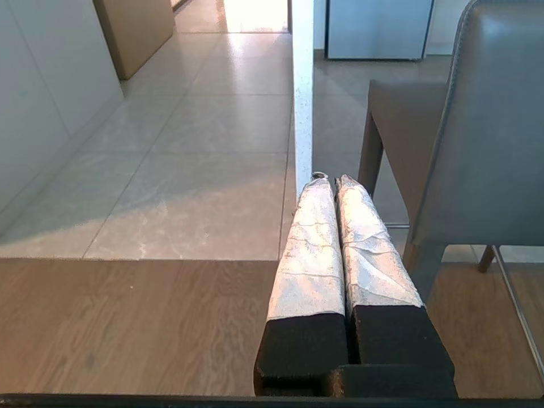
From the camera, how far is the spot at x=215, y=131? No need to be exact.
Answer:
178 centimeters.
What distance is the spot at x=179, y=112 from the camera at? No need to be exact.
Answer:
195 centimeters.
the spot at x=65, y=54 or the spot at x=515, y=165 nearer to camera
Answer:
The spot at x=515, y=165.
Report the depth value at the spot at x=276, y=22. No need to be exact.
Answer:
316 centimeters.
